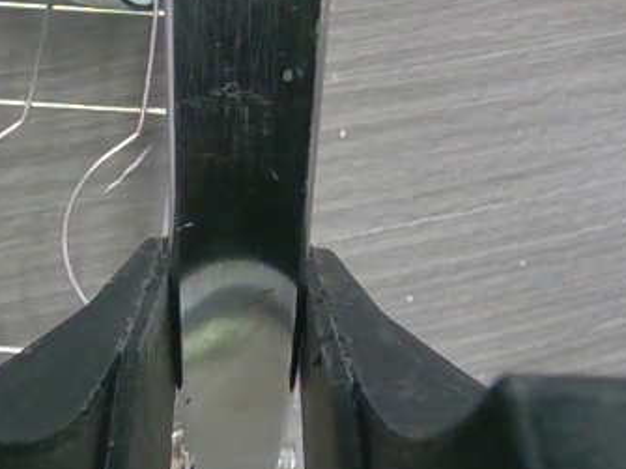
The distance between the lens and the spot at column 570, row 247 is 12.0 inches.
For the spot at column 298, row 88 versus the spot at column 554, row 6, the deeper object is the spot at column 554, row 6.
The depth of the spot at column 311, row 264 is 5.1 inches.
